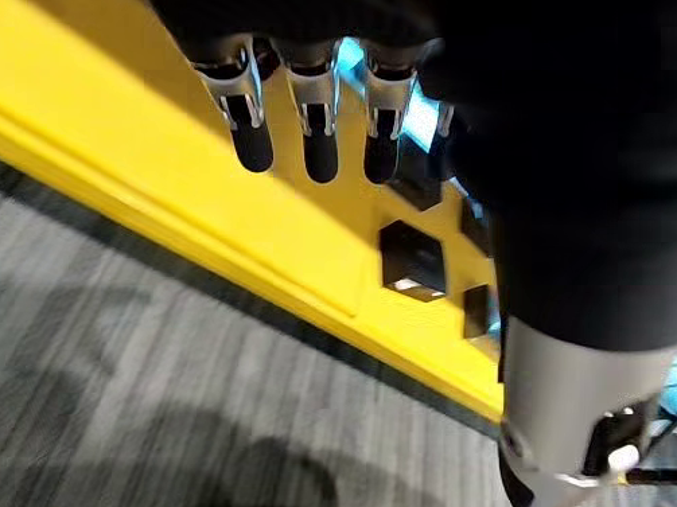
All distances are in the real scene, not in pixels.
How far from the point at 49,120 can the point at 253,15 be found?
0.37 meters

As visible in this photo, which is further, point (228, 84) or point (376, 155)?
point (376, 155)

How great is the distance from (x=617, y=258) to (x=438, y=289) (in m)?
0.51

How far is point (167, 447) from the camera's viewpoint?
49.2 centimetres

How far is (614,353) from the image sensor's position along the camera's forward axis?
70 millimetres

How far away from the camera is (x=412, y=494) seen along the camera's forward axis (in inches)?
27.46

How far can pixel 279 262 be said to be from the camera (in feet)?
1.49

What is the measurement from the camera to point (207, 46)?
91 millimetres

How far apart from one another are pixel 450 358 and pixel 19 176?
0.59 metres

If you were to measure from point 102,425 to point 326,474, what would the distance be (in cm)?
31.6

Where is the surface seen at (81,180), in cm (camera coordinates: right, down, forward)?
(-21.7, -6.1, 37.0)

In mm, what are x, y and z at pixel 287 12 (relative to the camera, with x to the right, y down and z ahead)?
(-8, -40, 71)

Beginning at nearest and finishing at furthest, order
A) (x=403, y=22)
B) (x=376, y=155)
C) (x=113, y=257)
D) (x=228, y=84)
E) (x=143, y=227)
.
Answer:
(x=403, y=22)
(x=228, y=84)
(x=376, y=155)
(x=143, y=227)
(x=113, y=257)

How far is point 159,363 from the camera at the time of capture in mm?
522

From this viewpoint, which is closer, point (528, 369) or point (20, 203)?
point (528, 369)

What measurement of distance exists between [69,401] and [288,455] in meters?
0.28

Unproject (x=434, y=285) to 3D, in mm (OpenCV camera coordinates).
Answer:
(134, 44, 554)

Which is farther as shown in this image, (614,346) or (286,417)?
(286,417)

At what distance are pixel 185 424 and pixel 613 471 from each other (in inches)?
20.26

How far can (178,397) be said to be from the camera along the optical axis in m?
0.52

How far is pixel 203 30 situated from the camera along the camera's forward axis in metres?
0.08

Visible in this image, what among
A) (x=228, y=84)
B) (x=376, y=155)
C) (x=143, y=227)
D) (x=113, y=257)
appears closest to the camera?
(x=228, y=84)

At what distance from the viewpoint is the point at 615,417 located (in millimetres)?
84
